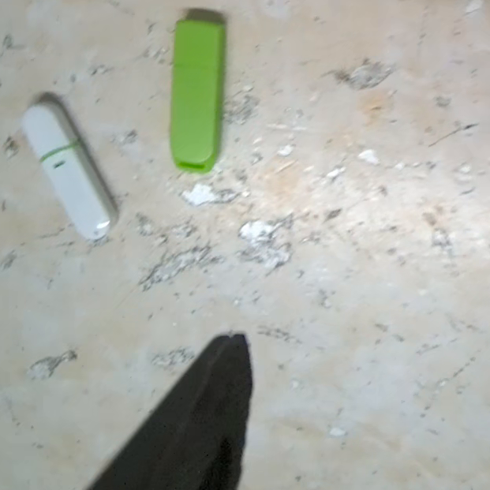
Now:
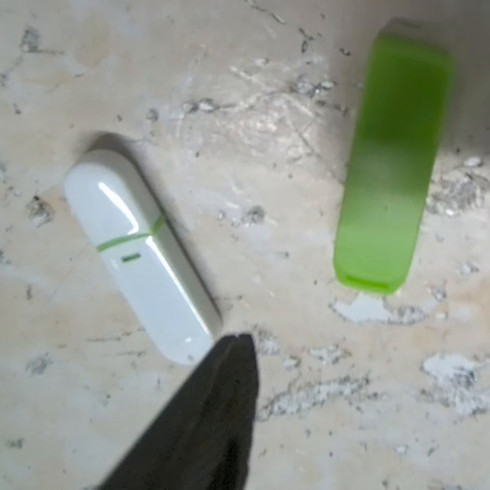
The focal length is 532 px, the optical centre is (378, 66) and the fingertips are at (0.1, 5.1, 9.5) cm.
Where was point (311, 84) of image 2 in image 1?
[155, 50]
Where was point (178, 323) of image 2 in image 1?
[91, 215]
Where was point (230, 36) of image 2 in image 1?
[110, 28]
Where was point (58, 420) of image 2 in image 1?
[19, 304]
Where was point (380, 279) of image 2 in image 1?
[199, 161]
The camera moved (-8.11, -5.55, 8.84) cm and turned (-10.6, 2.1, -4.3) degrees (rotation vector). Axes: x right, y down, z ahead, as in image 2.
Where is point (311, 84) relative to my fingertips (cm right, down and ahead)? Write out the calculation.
In image 1: (155, 50)
Lens distortion: small
Corrected for the turn = (155, 50) rotated by (10.6, -2.1, 4.3) degrees = (131, -70)
Shift in x = 131 − 311 = -180 px
Pixels from centre = 131 − 378 = -247 px
Depth = (focal length × move right − pixels from centre × move ahead) / shift = (532 × (-8.11) − (-247) × 8.84) / (-180) = (-4314.52 − (-2183.48)) / (-180) = -2131.04 / (-180) = 11.8 cm
Right of the camera = (x − centre x) × depth / focal length = (311 − 378) × 11.8 / 532 = -1.5 cm
Down from the camera = (y − centre y) × depth / focal length = (84 − 66) × 11.8 / 532 = 0.4 cm
Offset = (right, down, depth) − fingertips = (-1.5, 0.4, 11.8) − (0.1, 5.1, 9.5) = (-1.6, -4.7, 2.3) cm
Between the fingers? no
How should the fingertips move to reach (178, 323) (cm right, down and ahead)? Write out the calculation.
In image 1: (91, 215)
Lens distortion: small
Corrected for the turn = (91, 215) rotated by (10.6, -2.1, 4.3) degrees = (68, 93)
Shift in y = 93 − 323 = -230 px
Pixels from centre = 93 − 66 = 27 px
Depth = (focal length × move down − pixels from centre × move ahead) / shift = (532 × (-5.55) − 27 × 8.84) / (-230) = (-2952.6 − 238.68) / (-230) = -3191.28 / (-230) = 13.9 cm
Right of the camera ≈ -5.2 cm
Down from the camera ≈ 6.3 cm
Offset = (right, down, depth) − fingertips = (-5.2, 6.3, 13.9) − (0.1, 5.1, 9.5) = (-5.3, 1.2, 4.4) cm
Between the fingers? no
